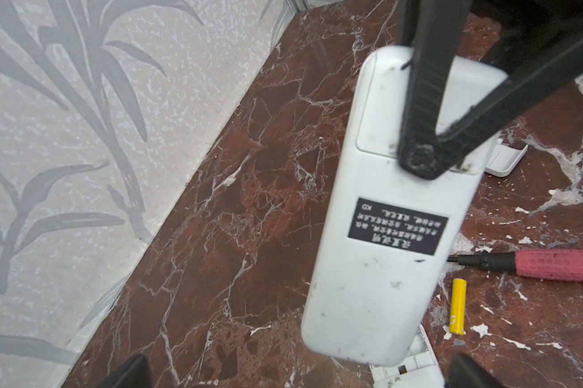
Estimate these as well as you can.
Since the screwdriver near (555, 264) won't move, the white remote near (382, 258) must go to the right in the image to meet it.
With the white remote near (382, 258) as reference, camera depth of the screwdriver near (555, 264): farther.
